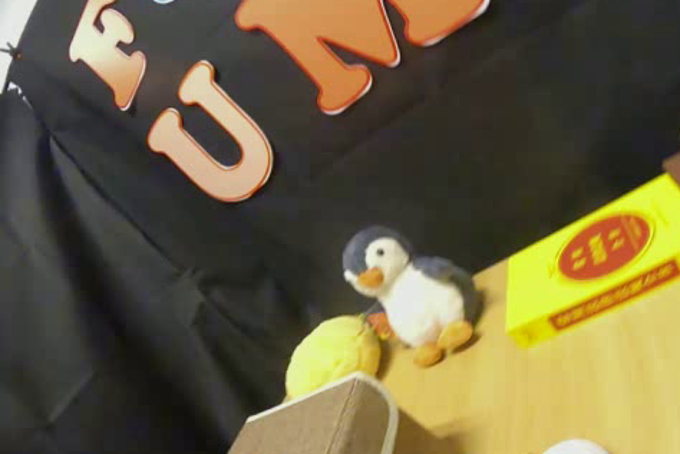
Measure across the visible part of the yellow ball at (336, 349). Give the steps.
Physical size: about 13.6 cm
Edges: (290, 364), (376, 338)
Size in the image = sqrt((376 - 290)^2 + (364 - 338)^2) = 90 px
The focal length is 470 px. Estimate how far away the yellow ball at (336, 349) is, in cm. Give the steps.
Distance from the camera = focal length * physical size / size in the image = 470 * 13.6 / 90 = 71.0 cm
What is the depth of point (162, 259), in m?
1.147
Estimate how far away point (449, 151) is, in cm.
79.0
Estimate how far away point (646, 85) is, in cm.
60.7
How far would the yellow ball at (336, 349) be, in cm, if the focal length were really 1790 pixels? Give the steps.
Distance from the camera = focal length * physical size / size in the image = 1790 * 13.6 / 90 = 270.5 cm
